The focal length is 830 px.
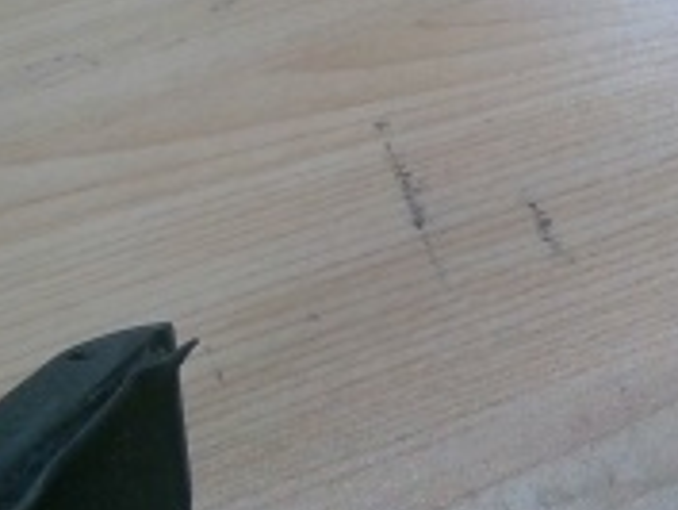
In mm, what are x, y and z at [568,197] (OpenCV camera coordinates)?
(43, -11, 154)

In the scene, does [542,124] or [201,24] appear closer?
[542,124]

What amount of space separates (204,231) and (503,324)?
0.062 metres

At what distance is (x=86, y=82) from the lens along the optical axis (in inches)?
7.85

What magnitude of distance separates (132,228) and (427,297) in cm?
6.2

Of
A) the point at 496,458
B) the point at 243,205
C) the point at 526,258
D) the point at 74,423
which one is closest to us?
the point at 74,423

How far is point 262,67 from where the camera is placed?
0.191 m

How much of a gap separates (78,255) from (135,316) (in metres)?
0.021

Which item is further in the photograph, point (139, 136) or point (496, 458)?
point (139, 136)

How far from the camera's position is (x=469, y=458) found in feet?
0.420

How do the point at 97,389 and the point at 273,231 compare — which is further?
the point at 273,231

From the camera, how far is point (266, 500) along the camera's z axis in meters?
0.132

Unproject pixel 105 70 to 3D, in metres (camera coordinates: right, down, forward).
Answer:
(-0.052, -0.041, 0.201)

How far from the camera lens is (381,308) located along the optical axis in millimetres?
148

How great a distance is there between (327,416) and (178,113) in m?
0.082

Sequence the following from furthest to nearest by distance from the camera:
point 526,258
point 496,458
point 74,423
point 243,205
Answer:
1. point 243,205
2. point 526,258
3. point 496,458
4. point 74,423

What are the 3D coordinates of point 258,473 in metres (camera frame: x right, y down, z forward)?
(-0.013, 0.035, 0.135)

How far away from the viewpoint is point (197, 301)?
0.517ft

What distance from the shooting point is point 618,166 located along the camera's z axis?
0.156 m

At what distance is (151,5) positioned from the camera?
21.2 cm

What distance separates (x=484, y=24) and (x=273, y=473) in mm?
109

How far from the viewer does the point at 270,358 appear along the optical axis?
0.147m
